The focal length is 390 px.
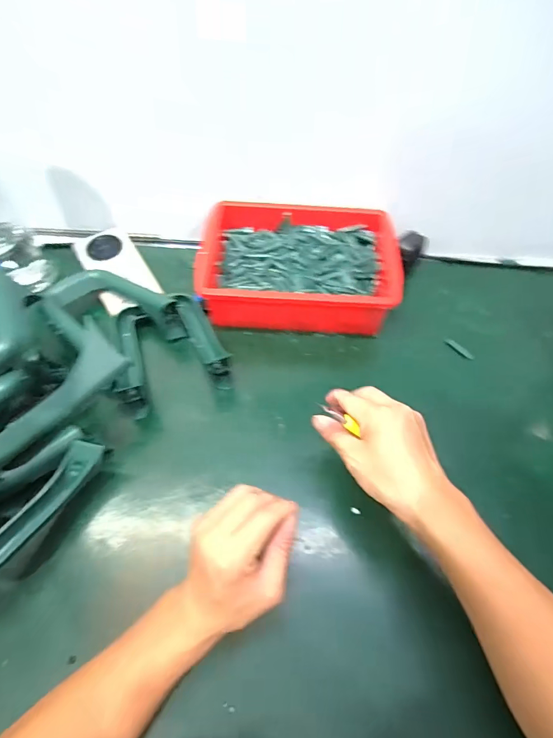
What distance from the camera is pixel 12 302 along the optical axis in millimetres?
413

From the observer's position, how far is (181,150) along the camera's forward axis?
66.8 centimetres

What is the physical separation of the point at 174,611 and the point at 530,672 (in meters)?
0.25

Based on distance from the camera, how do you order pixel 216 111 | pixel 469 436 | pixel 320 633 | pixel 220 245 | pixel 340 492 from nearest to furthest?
1. pixel 320 633
2. pixel 340 492
3. pixel 469 436
4. pixel 220 245
5. pixel 216 111

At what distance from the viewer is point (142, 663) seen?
28.2 centimetres

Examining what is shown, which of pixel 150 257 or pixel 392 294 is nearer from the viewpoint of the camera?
pixel 392 294

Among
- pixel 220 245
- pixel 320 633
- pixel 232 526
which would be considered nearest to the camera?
pixel 232 526

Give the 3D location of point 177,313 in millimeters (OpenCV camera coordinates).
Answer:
(-128, -71, 507)

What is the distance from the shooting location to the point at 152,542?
0.37 meters

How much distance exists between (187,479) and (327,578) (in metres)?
0.17

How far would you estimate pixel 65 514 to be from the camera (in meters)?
0.38

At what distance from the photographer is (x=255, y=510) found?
30.6 cm

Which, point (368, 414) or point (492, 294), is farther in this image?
point (492, 294)

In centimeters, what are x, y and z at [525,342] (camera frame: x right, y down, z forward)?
(33.5, -3.5, 51.9)

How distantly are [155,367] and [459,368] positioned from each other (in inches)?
15.49

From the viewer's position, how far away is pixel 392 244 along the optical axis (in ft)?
1.70

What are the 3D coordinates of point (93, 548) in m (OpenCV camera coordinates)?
(-0.173, 0.170, 0.366)

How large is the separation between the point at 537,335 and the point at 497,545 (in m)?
0.36

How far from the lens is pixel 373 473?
308mm

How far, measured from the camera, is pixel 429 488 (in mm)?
293

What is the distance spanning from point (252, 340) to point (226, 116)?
0.43m

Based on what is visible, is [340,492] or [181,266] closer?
[340,492]

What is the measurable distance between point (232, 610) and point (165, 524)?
0.13m
